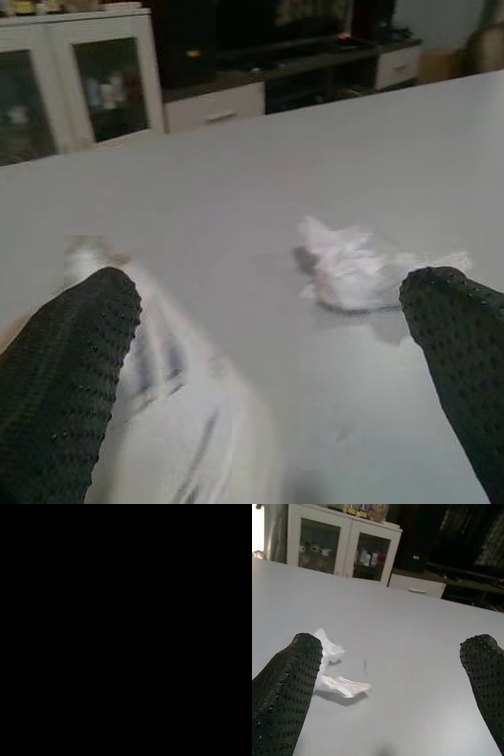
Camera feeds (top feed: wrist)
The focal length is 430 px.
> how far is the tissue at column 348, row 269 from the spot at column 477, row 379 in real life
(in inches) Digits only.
7
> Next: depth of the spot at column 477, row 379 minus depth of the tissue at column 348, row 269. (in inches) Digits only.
-7
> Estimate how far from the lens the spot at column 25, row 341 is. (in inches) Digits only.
3
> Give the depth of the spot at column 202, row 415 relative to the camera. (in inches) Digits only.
6
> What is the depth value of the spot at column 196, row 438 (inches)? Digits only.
5
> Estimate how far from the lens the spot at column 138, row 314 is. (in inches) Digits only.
4
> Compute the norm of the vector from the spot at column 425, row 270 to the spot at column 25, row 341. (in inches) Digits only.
3
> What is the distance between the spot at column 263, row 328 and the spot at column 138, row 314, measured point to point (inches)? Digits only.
6
